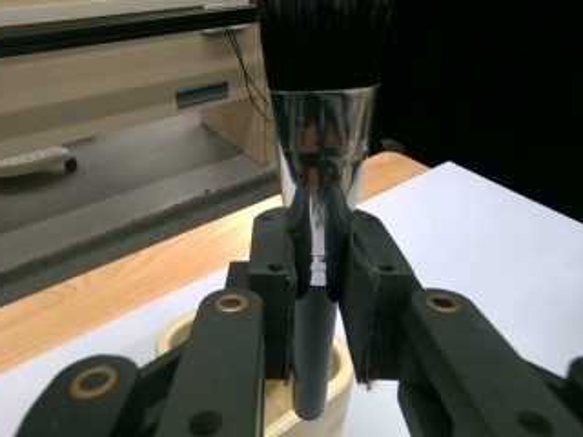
Prompt: How much farther into the scene does pixel x=39, y=359 lie than the black brush at x=323, y=137?
(A) 38.2cm (B) 64.1cm (C) 22.8cm
Response: (C)

Prompt: which is nearer, pixel x=77, y=88 or pixel x=42, y=235
(A) pixel x=77, y=88 (B) pixel x=42, y=235
Response: (A)

Prompt: Along the viewing direction, how far away is pixel x=423, y=277?
(A) 84.4cm (B) 39.1cm (C) 18.1cm (D) 8.4cm
Response: (B)

